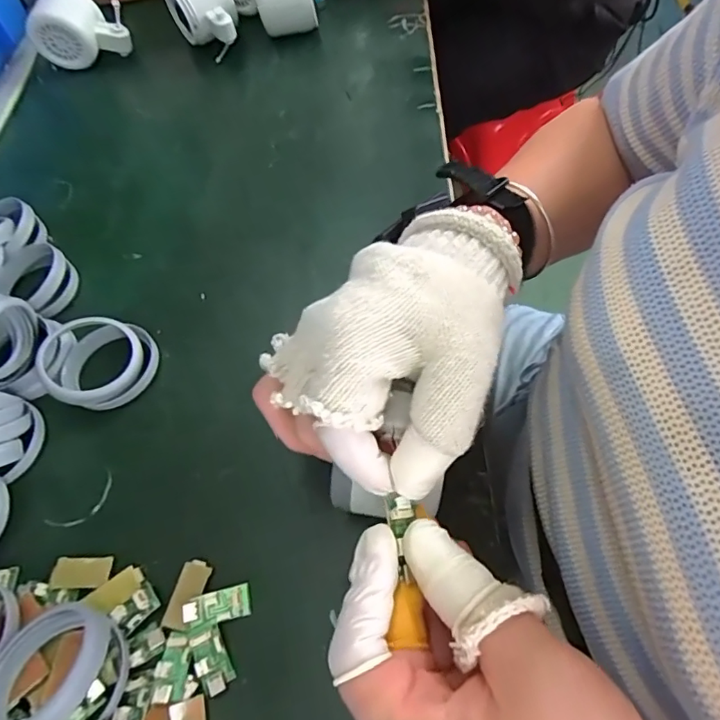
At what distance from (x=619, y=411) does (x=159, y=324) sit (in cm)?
31.2

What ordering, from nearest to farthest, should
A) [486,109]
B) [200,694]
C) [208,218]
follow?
1. [200,694]
2. [208,218]
3. [486,109]

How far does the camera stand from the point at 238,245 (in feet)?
1.35

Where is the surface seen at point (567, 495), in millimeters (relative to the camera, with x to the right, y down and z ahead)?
(119, 75, 288)

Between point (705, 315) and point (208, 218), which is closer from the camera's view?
point (705, 315)

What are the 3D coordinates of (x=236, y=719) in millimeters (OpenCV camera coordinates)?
(-57, 171, 274)

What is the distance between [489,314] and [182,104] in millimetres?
435

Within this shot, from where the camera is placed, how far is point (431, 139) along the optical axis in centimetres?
43.3

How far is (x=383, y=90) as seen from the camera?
46.2 cm

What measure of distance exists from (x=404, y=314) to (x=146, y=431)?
0.704 feet

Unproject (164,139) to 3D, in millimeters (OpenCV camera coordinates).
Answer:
(-179, -208, 483)

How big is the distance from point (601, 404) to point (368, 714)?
13.8cm

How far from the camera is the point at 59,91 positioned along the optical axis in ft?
1.75

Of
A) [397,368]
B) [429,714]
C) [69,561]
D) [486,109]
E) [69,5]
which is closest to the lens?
[429,714]

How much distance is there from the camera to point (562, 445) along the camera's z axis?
0.29 meters

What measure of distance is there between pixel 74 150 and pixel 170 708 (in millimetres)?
455

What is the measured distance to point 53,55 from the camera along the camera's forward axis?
1.746 ft

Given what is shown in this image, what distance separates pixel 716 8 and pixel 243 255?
0.33 meters

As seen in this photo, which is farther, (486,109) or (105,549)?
(486,109)

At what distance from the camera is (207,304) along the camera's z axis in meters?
0.39

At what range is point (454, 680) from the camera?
0.674 ft

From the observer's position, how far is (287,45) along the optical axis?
51.4 centimetres

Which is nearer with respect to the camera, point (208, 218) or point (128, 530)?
point (128, 530)
